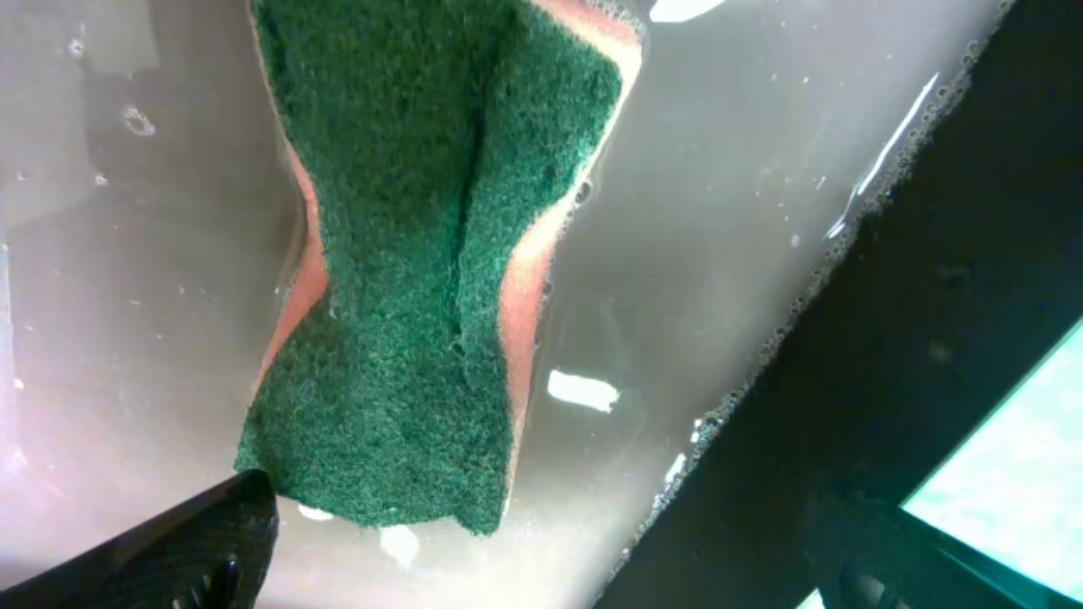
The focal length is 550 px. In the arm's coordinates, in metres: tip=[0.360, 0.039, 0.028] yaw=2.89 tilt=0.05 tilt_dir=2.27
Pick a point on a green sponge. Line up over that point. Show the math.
Green sponge: pixel (425, 254)
Where the gripper would land: (533, 394)
Error right in the picture: about -0.016 m
Error up in the picture: about 0.043 m
Picture right, in the arm's axes = (cos(yaw), sin(yaw)) = (cos(2.89), sin(2.89)) = (-0.969, 0.249)
Picture up, in the arm's axes = (-sin(yaw), cos(yaw)) = (-0.249, -0.969)
Move = error right * picture right + error up * picture up = -0.016 * (-0.969, 0.249) + 0.043 * (-0.249, -0.969) = (0.005, -0.046) m
Target = tip + move = (0.360, 0.039) + (0.005, -0.046) = (0.365, -0.007) m
Distance to move = sqrt(0.005^2 + (-0.046)^2) = 0.046 m
Lined up before moving (within 0.02 m)? 0.046 >= 0.02, so no
